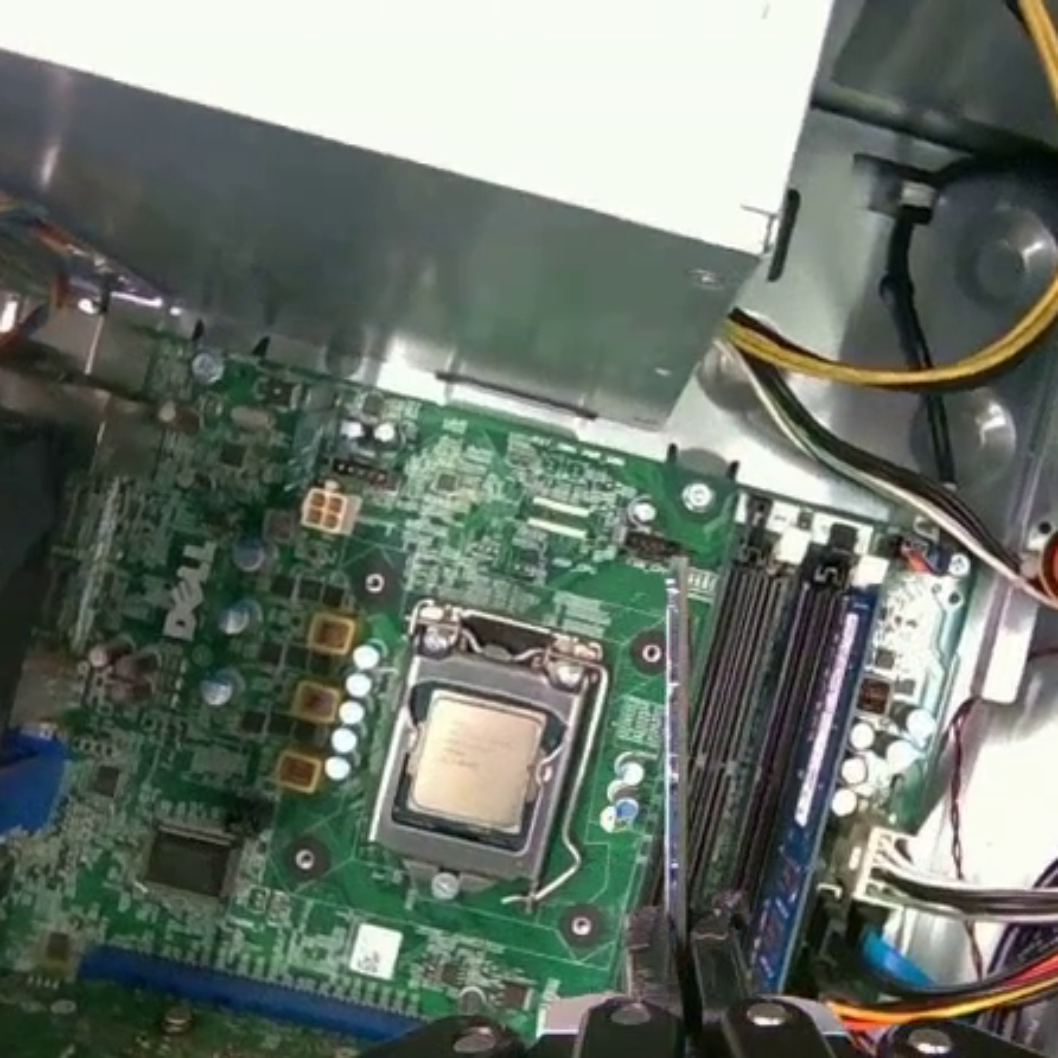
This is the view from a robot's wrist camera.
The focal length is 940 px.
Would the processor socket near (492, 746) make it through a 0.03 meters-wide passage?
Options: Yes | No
No

